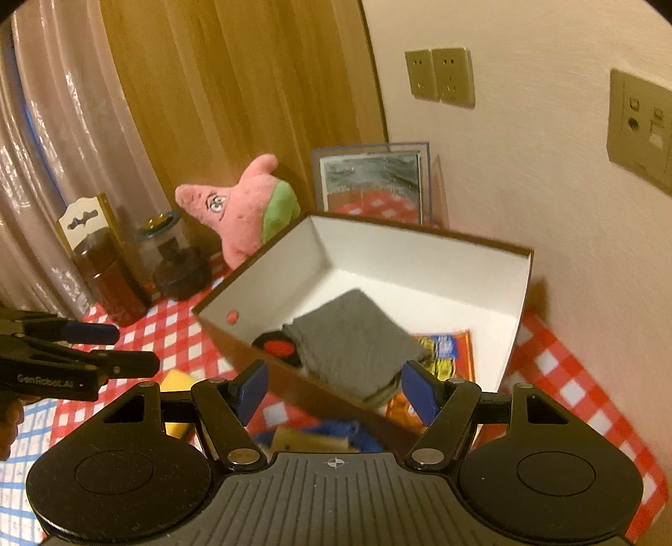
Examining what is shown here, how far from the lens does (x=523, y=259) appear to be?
0.315 metres

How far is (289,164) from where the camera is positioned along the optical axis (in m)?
0.618

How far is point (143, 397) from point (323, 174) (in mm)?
538

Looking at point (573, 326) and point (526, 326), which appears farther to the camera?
point (526, 326)

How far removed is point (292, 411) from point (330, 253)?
26.8 centimetres

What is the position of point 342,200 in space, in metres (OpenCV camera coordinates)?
(0.014, -0.166, 0.563)

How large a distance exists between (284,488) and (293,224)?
44.4 cm

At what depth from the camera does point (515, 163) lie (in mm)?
324

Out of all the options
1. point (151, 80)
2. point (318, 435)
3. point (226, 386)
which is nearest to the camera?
point (226, 386)

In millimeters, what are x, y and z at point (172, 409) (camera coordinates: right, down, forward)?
(-49, 36, 81)

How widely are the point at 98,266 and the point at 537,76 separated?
0.737 m

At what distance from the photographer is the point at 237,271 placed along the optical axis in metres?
0.403

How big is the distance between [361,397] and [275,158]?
479mm

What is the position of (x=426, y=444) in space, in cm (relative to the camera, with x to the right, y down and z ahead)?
(2.0, 3.4, 6.2)

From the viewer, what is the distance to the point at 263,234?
553 millimetres

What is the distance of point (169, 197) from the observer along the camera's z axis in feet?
1.873

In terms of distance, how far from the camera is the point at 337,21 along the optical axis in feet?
1.488

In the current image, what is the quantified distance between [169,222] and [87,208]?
97.8cm

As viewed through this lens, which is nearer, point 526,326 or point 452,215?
point 526,326

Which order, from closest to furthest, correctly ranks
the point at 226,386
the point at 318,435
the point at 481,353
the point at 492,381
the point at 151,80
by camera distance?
the point at 226,386, the point at 318,435, the point at 492,381, the point at 481,353, the point at 151,80

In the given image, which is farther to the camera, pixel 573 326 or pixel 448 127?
pixel 448 127

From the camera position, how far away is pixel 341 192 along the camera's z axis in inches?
21.94

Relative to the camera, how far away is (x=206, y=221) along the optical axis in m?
0.568
